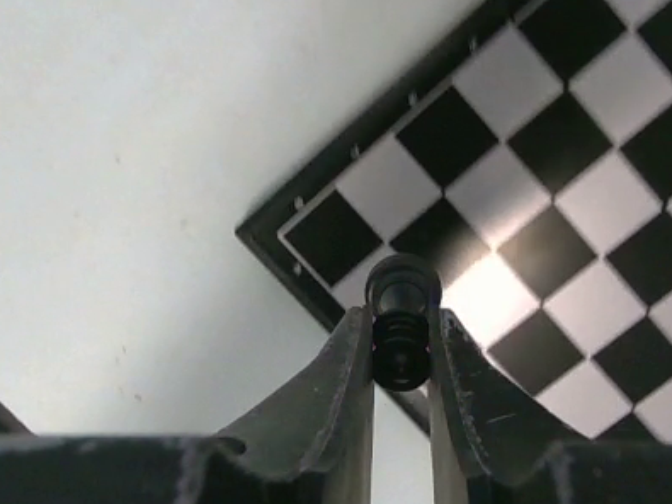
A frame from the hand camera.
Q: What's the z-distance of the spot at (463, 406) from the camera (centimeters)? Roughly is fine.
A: About 9 cm.
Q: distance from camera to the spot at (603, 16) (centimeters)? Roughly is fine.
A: That's 24 cm.
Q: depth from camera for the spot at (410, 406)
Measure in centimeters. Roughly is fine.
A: 30 cm or so.
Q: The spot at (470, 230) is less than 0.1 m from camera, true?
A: no
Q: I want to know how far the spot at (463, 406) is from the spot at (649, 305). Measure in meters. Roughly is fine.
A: 0.21 m
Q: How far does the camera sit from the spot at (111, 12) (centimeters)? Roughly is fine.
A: Its depth is about 29 cm.
